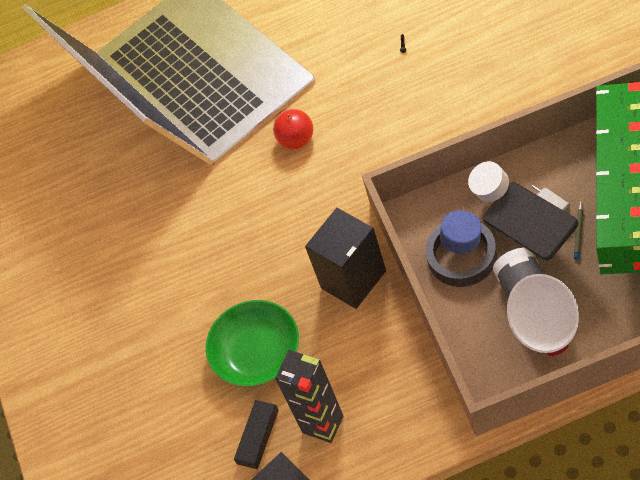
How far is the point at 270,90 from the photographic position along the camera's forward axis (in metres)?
2.211

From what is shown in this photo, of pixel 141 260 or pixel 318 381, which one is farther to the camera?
pixel 141 260

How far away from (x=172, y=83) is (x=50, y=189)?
0.831 feet

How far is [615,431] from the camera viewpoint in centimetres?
252.2

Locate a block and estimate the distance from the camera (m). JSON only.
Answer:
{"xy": [256, 434], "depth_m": 1.909}

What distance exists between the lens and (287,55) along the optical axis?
2.240 meters

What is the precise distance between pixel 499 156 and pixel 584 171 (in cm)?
12.5

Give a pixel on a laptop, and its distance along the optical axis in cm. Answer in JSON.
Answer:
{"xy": [193, 73], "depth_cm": 225.5}

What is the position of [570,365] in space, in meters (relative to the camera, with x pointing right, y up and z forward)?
(0.318, -0.159, 1.817)

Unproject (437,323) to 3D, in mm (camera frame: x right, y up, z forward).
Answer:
(155, -110, 1882)

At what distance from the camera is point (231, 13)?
230.5cm

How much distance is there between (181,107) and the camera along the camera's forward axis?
7.304ft

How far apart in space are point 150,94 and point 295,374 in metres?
0.667

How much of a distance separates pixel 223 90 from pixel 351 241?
43.4 cm

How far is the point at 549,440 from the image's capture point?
253.6 centimetres

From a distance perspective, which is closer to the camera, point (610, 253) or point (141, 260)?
point (610, 253)

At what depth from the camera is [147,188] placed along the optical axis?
7.133ft

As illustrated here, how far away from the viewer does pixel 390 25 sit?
224.8cm

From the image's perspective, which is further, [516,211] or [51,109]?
[51,109]
